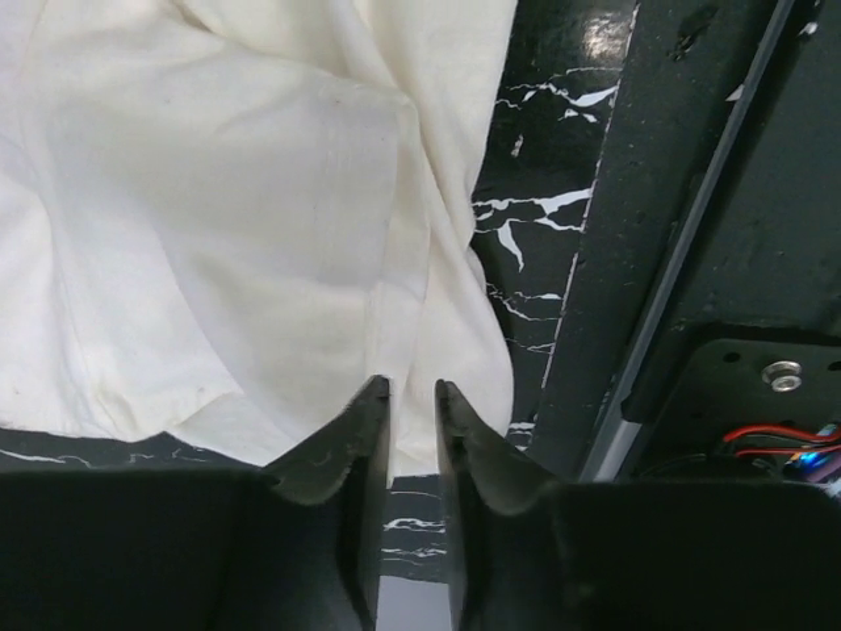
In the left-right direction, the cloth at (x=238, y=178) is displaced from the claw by 5.7 cm to the left.
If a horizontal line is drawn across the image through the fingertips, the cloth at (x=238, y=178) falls above it.
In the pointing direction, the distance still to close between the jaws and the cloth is 5.7 cm.
